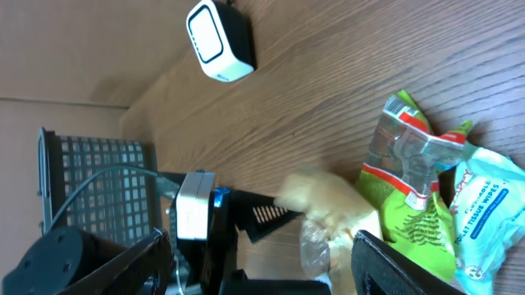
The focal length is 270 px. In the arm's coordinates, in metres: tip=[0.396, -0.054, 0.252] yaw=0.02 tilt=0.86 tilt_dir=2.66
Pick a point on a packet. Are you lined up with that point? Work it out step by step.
Packet: at (487, 206)
Going straight down, the gripper lands at: (422, 178)
Gap right in the picture ≈ 0.043 m
Gap up in the picture ≈ -0.021 m
Picture right, in the arm's axes = (cos(yaw), sin(yaw)) = (cos(0.02), sin(0.02)) = (1.000, 0.020)
Picture up, in the arm's axes = (-sin(yaw), cos(yaw)) = (-0.020, 1.000)
Move = gap right × picture right + gap up × picture up = 0.043 × (1.000, 0.020) + (-0.021) × (-0.020, 1.000) = (0.043, -0.020) m
New position = tip + move = (0.396, -0.054) + (0.043, -0.020) = (0.439, -0.074) m
Length of the move = √(0.043² + (-0.020)²) = 0.047 m
Lined up (within 0.02 m)? 0.047 ≥ 0.02, so no
